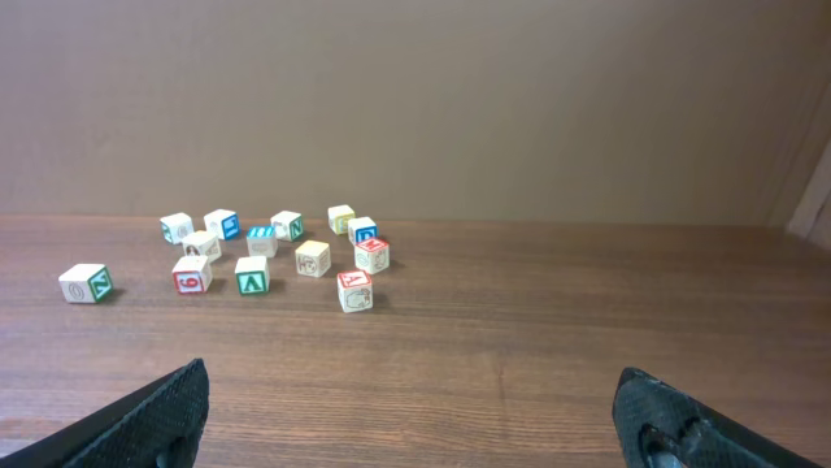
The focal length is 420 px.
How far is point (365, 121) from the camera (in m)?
0.58
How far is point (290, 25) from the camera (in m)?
0.53
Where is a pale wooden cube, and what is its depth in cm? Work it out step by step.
Pixel: (85, 280)
Opposite edges: (86, 264), (86, 302)
Size in the image = 302 - 264 = 38 px
Real size ≈ 3.9 cm
Depth = focal length × real size / size in the image = 420 × 3.9 / 38 = 43.1 cm
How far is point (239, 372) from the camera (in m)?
0.35
